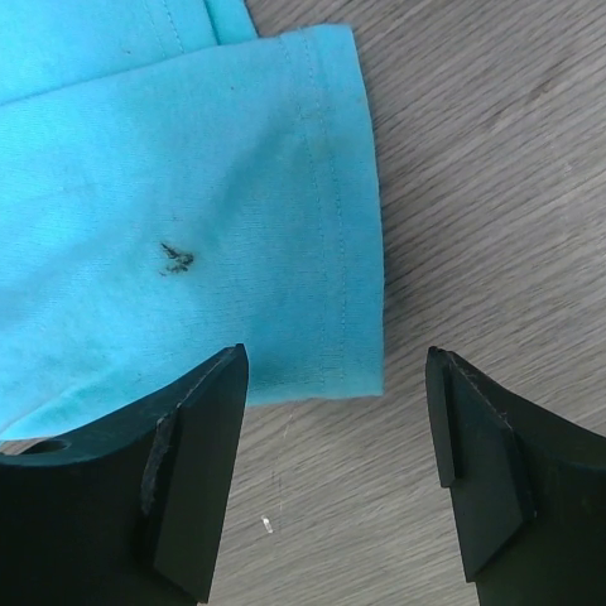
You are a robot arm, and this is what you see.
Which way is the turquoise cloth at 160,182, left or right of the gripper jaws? left
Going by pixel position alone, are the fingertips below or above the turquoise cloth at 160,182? below
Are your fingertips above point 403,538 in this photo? yes
